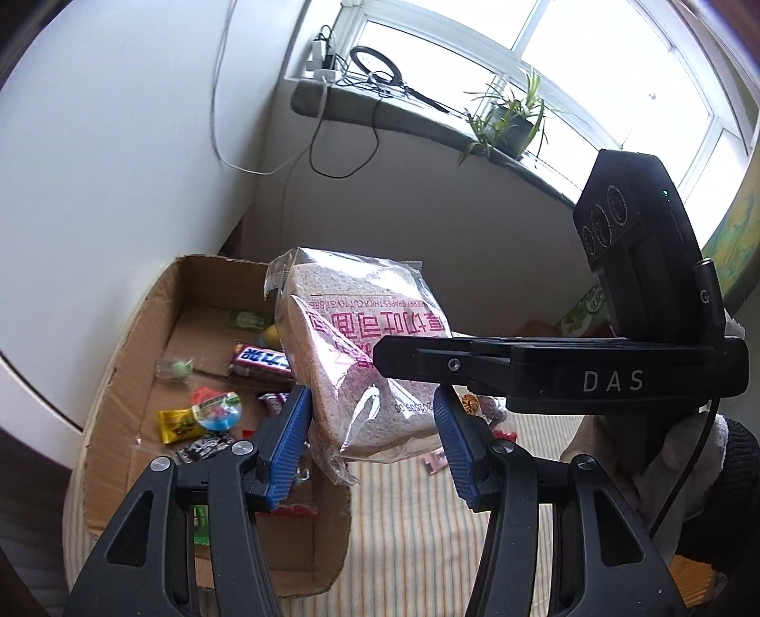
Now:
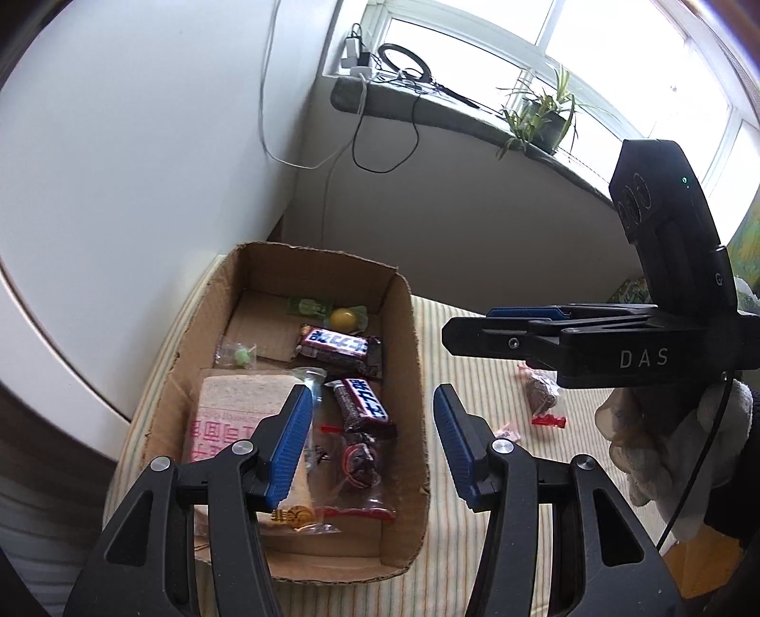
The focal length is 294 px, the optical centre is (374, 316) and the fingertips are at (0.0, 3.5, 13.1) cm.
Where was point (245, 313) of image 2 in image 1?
[186, 325]
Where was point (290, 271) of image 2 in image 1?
[230, 283]
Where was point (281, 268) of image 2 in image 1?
[221, 281]
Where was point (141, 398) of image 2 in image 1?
[88, 409]
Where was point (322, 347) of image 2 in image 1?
[253, 366]
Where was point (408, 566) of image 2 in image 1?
[329, 586]
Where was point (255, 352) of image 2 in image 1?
[192, 365]
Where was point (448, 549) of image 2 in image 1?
[385, 567]
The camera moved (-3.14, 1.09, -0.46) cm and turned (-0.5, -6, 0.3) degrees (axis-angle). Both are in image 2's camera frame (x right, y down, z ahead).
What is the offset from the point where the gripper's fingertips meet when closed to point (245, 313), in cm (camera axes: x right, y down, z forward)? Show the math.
In image 1: (186, 325)
Lens distortion: too large to triangulate
Depth ≈ 26.4 cm
Right of the camera ≈ -12.5 cm
Down from the camera ≈ -0.3 cm
Offset = (right, down, depth) - fingertips = (-12.5, -0.3, 26.4) - (0.0, 3.5, 13.1) = (-12.5, -3.8, 13.3) cm
If I closed now, would that point be between the fingertips? no
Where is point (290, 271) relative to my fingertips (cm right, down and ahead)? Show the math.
In image 1: (230, 283)
Lens distortion: too large to triangulate
Depth ≈ 27.4 cm
Right of the camera ≈ -8.1 cm
Down from the camera ≈ -4.4 cm
Offset = (right, down, depth) - fingertips = (-8.1, -4.4, 27.4) - (0.0, 3.5, 13.1) = (-8.1, -7.9, 14.3) cm
If I closed now, would that point be between the fingertips? no
